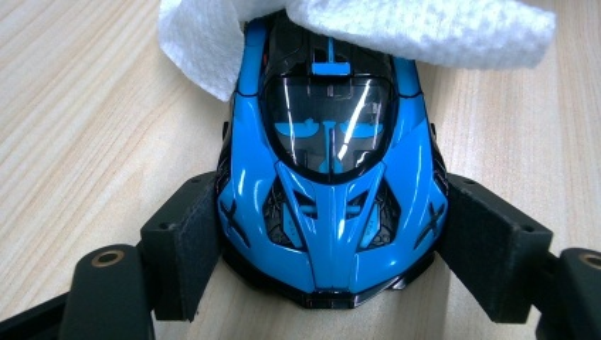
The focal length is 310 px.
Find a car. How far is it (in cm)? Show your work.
Location: (332, 186)
Edge pixels: (224, 145), (447, 192)
Size in the image = sqrt((447 - 224)**2 + (192 - 145)**2) = 228 px
Actual size ~ 6.1 cm
Distance from the camera = focal length * actual size / size in the image = 310 * 6.1 / 228 = 8.3 cm
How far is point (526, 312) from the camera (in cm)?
6.6
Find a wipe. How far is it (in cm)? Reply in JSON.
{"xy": [455, 33], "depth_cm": 8.3}
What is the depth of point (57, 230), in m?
0.106
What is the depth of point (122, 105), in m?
0.130
